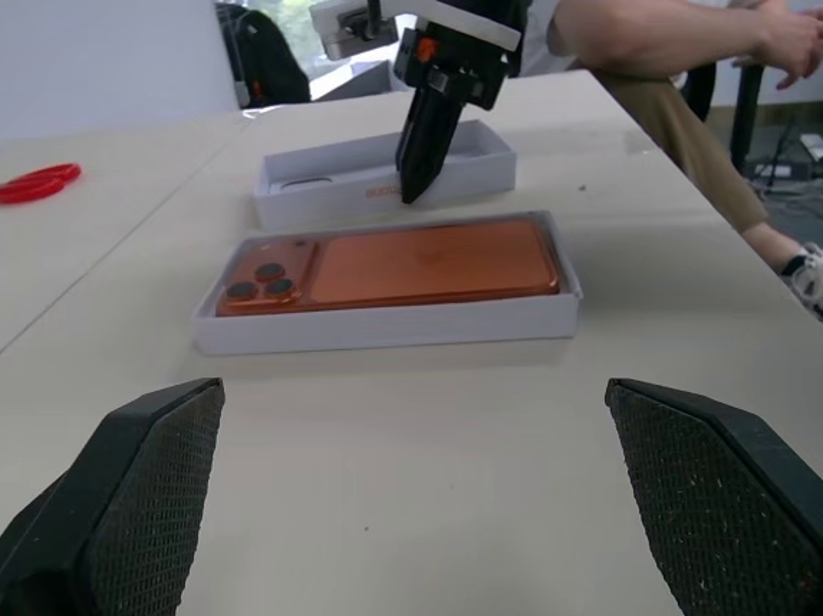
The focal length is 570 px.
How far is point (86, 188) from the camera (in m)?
0.548
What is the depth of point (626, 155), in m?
0.417
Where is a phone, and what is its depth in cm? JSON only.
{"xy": [496, 259], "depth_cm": 27.2}
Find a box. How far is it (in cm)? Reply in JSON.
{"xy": [355, 183], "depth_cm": 38.2}
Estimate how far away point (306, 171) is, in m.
0.461
